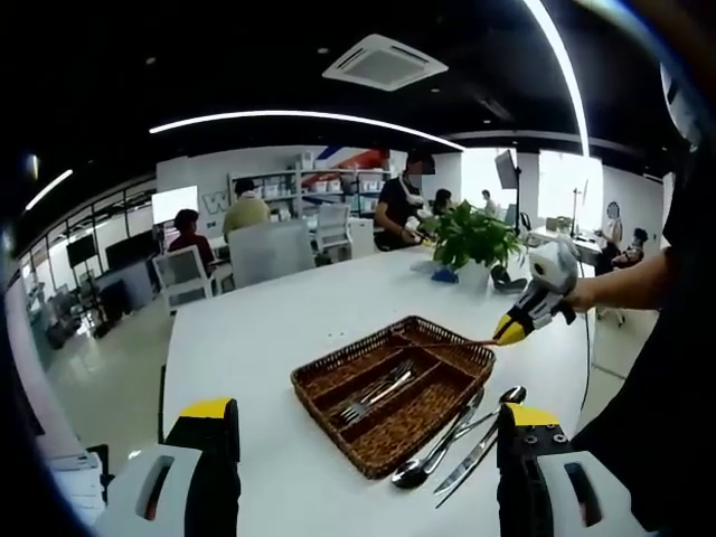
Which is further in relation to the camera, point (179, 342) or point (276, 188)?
point (276, 188)

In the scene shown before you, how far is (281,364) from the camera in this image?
50.6cm

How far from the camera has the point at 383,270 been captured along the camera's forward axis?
1111 mm

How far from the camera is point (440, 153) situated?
525.1cm

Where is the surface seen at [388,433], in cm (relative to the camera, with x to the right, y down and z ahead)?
(2.9, 23.5, 33.4)

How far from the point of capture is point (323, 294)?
0.875m

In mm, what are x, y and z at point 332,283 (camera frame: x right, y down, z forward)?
(-159, -22, 978)

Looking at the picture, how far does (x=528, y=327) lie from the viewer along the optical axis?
301 mm

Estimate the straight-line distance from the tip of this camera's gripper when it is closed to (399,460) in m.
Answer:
0.242

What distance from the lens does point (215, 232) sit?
3501 mm

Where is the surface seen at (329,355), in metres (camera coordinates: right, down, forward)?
(-0.084, 0.135, 0.464)

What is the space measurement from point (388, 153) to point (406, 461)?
18.503ft

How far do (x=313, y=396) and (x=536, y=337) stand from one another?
602 millimetres

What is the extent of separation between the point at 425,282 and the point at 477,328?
1.211 ft

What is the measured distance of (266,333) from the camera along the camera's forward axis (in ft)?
2.050

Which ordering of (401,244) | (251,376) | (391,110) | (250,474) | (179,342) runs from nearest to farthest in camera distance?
(250,474) → (251,376) → (179,342) → (401,244) → (391,110)

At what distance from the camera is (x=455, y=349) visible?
1.692ft

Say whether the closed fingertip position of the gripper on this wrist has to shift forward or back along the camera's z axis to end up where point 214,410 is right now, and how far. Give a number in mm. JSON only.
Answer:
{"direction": "back", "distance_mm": 44}

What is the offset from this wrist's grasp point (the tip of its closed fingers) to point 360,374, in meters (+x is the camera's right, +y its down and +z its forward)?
(-0.016, 0.108, 0.296)

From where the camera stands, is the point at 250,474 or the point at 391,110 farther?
the point at 391,110

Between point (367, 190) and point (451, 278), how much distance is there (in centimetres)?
423.4

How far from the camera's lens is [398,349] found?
1.737 feet

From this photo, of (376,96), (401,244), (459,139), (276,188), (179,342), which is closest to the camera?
(179,342)

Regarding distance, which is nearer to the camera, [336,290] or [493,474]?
[493,474]

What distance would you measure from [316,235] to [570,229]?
151.50 inches

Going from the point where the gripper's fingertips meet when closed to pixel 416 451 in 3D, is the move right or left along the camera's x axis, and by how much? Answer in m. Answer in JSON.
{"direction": "right", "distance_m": 0.073}

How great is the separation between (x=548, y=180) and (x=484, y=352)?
5030 millimetres
